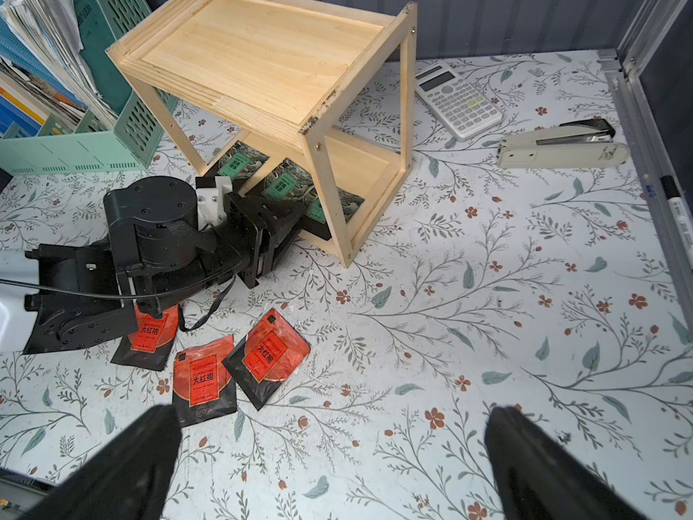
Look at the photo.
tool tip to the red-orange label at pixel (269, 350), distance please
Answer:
Approximately 0.336 m.
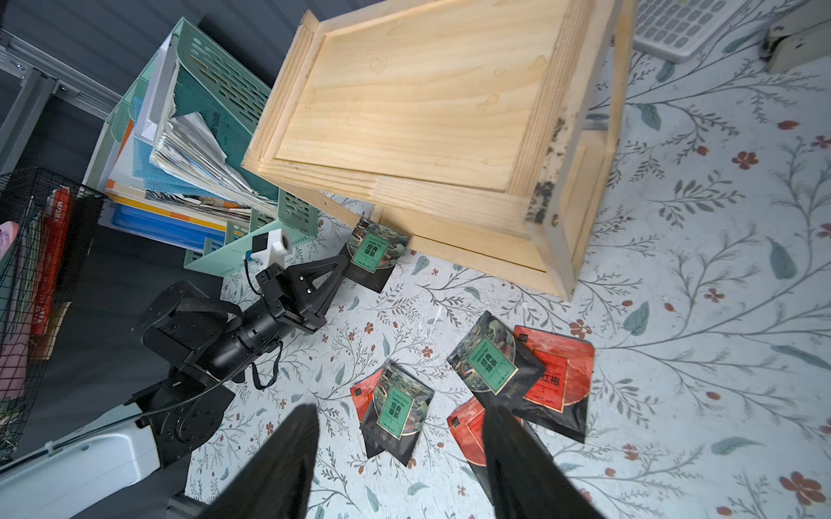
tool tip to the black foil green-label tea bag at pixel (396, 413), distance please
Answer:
Approximately 0.326 m.
